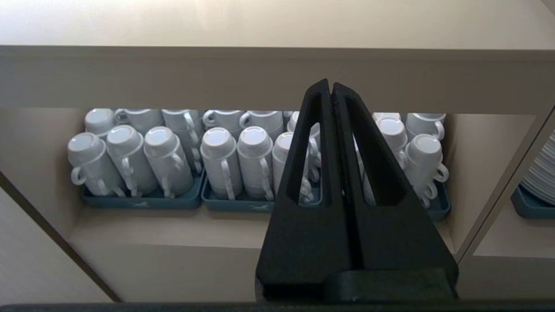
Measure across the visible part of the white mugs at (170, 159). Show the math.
Physical span ~ 7.4 cm
Endpoints: (151, 168), (184, 153)
Span in the image = sqrt((184 - 151)**2 + (168 - 153)**2) = 36 px
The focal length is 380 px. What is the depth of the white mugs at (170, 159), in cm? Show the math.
Distance from the camera = focal length * physical span / span in the image = 380 * 7.4 / 36 = 78.1 cm
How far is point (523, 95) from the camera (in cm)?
45.1
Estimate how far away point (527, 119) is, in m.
0.50
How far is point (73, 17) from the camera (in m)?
0.47
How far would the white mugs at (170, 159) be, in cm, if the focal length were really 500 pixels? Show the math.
Distance from the camera = focal length * physical span / span in the image = 500 * 7.4 / 36 = 102.8 cm
